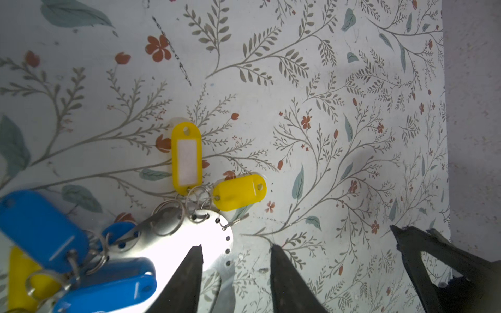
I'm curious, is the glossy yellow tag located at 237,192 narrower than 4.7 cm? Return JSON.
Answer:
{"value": true}
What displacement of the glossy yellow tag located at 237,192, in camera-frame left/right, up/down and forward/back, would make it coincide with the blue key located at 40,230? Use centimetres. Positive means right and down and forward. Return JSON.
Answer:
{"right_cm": -10.0, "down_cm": 0.8, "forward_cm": -5.1}
